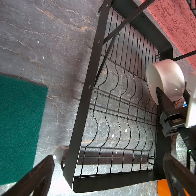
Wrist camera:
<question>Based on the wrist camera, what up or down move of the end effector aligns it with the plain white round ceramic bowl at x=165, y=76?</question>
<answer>It's 17mm up.</answer>
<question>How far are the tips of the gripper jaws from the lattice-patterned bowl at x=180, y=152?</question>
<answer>It measures 307mm.</answer>
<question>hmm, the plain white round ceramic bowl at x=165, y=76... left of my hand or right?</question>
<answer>Right for the plain white round ceramic bowl at x=165, y=76.</answer>
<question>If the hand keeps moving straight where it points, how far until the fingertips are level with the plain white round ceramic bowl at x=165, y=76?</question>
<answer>175mm ahead.</answer>
